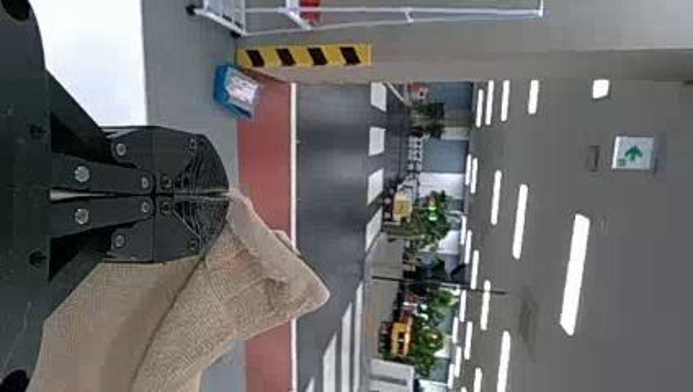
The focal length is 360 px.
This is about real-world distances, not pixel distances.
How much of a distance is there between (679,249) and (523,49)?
1.676m

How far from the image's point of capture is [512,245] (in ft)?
20.973

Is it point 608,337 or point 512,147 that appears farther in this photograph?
point 512,147

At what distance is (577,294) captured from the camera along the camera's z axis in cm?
352.4

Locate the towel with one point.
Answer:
(254,278)

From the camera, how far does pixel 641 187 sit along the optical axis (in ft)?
8.549

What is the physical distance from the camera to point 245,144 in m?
2.258

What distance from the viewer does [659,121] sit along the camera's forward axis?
2457 mm

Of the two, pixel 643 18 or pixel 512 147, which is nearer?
pixel 643 18

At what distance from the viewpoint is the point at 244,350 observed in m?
2.389

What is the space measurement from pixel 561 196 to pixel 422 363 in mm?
7451

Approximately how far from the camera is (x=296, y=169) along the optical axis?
3.125 m

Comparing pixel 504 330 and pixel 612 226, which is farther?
pixel 504 330

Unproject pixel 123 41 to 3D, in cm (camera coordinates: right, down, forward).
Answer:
(-26.2, -17.9, 41.1)

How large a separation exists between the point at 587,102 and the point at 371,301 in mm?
5544

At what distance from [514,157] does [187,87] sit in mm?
6458

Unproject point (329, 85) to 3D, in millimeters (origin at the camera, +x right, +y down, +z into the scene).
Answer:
(-194, -1218, 3956)

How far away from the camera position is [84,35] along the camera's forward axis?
0.368 m
